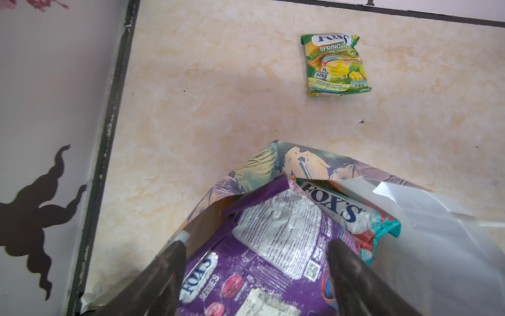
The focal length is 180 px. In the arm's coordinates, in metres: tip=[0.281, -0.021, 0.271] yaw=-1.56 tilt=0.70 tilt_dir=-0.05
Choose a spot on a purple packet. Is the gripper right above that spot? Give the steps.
Purple packet: pixel (259, 259)
Where the gripper would land: (246, 210)
Gap right in the picture: about 0.006 m
Gap up in the picture: about -0.015 m
Picture right, in the arm's axes = (cos(yaw), sin(yaw)) = (cos(-1.56), sin(-1.56)) = (0.011, -1.000)
Picture up, in the arm's axes = (-sin(yaw), cos(yaw)) = (1.000, 0.011)
Move = gap right * picture right + gap up * picture up = 0.006 * (0.011, -1.000) + (-0.015) * (1.000, 0.011) = (-0.015, -0.006) m
New position = tip + move = (0.281, -0.021) + (-0.015, -0.006) = (0.266, -0.027) m
Distance to move = sqrt((-0.015)^2 + (-0.006)^2) = 0.016 m
Lined up (within 0.02 m)? 0.016 < 0.02, so yes
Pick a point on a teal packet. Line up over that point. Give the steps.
Teal packet: pixel (382, 226)
Where the gripper would land: (246, 210)
Gap right in the picture: about 0.125 m
Gap up in the picture: about -0.001 m
Picture right, in the arm's axes = (cos(yaw), sin(yaw)) = (cos(-1.56), sin(-1.56)) = (0.011, -1.000)
Picture up, in the arm's axes = (-sin(yaw), cos(yaw)) = (1.000, 0.011)
Move = gap right * picture right + gap up * picture up = 0.125 * (0.011, -1.000) + (-0.001) * (1.000, 0.011) = (0.000, -0.125) m
New position = tip + move = (0.281, -0.021) + (0.000, -0.125) = (0.281, -0.146) m
Distance to move = sqrt(0.000^2 + (-0.125)^2) = 0.125 m
Already lined up (within 0.02 m)? 0.125 >= 0.02, so no
